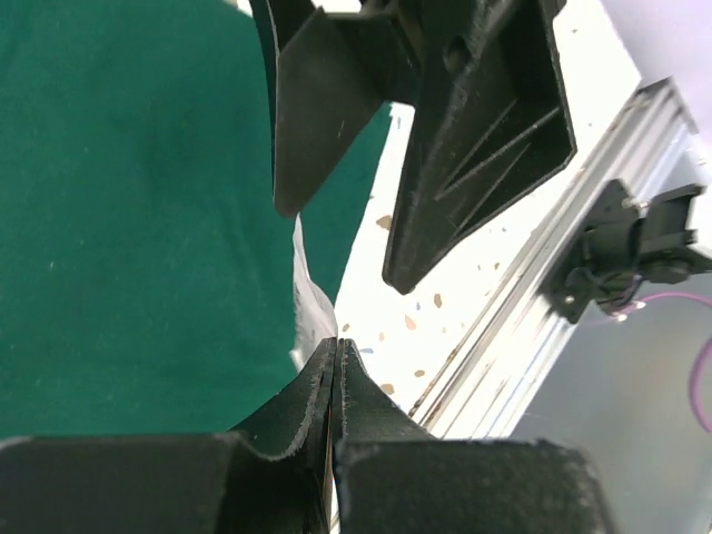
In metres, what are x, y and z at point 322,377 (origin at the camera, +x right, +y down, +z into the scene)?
(-0.010, 0.026, 0.104)

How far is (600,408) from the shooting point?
54.6 centimetres

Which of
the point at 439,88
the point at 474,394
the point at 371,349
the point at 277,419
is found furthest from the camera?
the point at 474,394

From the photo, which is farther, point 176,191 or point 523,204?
point 523,204

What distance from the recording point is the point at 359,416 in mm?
81

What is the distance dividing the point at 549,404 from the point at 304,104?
1.511 ft

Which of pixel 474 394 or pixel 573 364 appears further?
pixel 573 364

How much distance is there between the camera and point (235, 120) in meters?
0.35

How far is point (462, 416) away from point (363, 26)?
15.33 inches

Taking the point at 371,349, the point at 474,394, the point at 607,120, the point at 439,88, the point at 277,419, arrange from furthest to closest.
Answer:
the point at 607,120
the point at 474,394
the point at 371,349
the point at 439,88
the point at 277,419

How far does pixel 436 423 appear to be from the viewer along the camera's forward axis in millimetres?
440

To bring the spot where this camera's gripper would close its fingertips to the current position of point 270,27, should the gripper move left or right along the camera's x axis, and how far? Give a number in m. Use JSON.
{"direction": "left", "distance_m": 0.029}

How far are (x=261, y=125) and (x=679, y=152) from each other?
620 millimetres

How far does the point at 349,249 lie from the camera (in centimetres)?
39.7

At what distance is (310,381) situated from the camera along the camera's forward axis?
0.332 ft

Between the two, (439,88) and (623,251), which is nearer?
(439,88)

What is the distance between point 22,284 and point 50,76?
14.5cm

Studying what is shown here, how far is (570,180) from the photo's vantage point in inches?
21.08

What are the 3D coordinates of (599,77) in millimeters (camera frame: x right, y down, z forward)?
(311, -255, 565)

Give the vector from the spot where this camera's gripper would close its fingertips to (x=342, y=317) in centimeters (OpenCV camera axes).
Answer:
(-1.1, 1.8, 24.9)

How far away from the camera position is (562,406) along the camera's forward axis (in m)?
0.52

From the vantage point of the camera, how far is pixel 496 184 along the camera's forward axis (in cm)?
15.7

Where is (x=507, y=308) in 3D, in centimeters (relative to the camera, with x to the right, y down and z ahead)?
(16.2, 4.3, 48.5)

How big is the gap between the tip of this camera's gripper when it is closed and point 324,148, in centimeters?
10.4

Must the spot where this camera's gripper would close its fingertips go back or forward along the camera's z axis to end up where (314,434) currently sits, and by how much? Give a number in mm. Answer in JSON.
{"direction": "back", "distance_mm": 74}

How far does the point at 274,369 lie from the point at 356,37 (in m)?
0.27

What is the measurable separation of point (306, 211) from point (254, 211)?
4.5 cm
